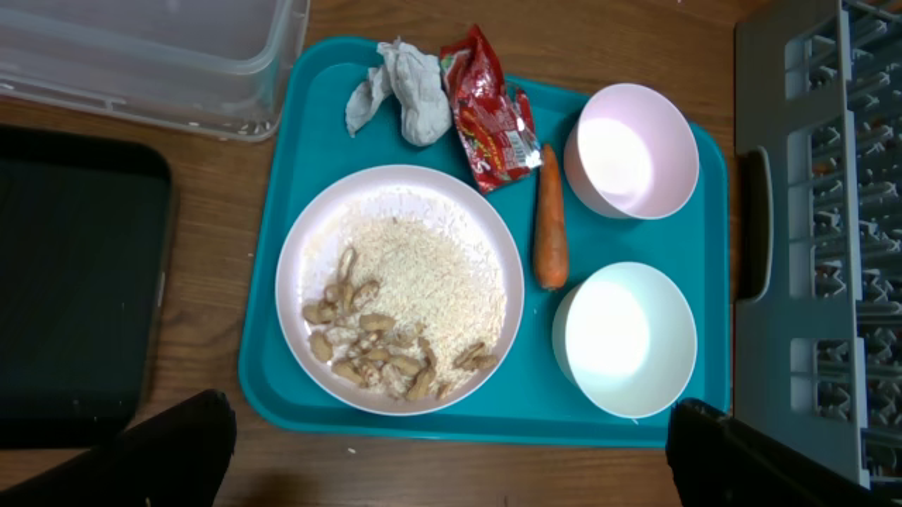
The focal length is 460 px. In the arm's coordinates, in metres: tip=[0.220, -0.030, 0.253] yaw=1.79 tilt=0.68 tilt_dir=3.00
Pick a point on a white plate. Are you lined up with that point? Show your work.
White plate: at (430, 185)
Spot straight below the gripper: (356, 356)
Gap right in the picture ≈ 0.052 m
Gap up in the picture ≈ 0.133 m
Picture right, in the arm's axes = (cos(yaw), sin(yaw)) = (cos(1.79), sin(1.79)) = (-0.217, 0.976)
Picture up, in the arm's axes = (-sin(yaw), cos(yaw)) = (-0.976, -0.217)
Move = gap right × picture right + gap up × picture up = 0.052 × (-0.217, 0.976) + 0.133 × (-0.976, -0.217) = (-0.141, 0.022) m
New position = tip + move = (0.220, -0.030) + (-0.141, 0.022) = (0.079, -0.008) m
Length of the move = √((-0.141)² + 0.022²) = 0.143 m
Lined up (within 0.02 m)? 0.143 ≥ 0.02, so no
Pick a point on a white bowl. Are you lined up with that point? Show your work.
White bowl: at (625, 338)
Spot straight below the gripper: (356, 356)
Gap right in the picture ≈ 0.229 m
Gap up in the picture ≈ 0.015 m
Picture right, in the arm's axes = (cos(yaw), sin(yaw)) = (cos(1.79), sin(1.79)) = (-0.217, 0.976)
Picture up, in the arm's axes = (-sin(yaw), cos(yaw)) = (-0.976, -0.217)
Move = gap right × picture right + gap up × picture up = 0.229 × (-0.217, 0.976) + 0.015 × (-0.976, -0.217) = (-0.064, 0.220) m
New position = tip + move = (0.220, -0.030) + (-0.064, 0.220) = (0.156, 0.190) m
Length of the move = √((-0.064)² + 0.220²) = 0.229 m
Lined up (within 0.02 m)? 0.229 ≥ 0.02, so no
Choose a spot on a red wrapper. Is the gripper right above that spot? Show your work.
Red wrapper: at (493, 117)
Spot straight below the gripper: (356, 356)
Gap right in the picture ≈ 0.104 m
Gap up in the picture ≈ 0.197 m
Picture right, in the arm's axes = (cos(yaw), sin(yaw)) = (cos(1.79), sin(1.79)) = (-0.217, 0.976)
Picture up, in the arm's axes = (-sin(yaw), cos(yaw)) = (-0.976, -0.217)
Move = gap right × picture right + gap up × picture up = 0.104 × (-0.217, 0.976) + 0.197 × (-0.976, -0.217) = (-0.215, 0.059) m
New position = tip + move = (0.220, -0.030) + (-0.215, 0.059) = (0.005, 0.029) m
Length of the move = √((-0.215)² + 0.059²) = 0.223 m
Lined up (within 0.02 m)? 0.223 ≥ 0.02, so no
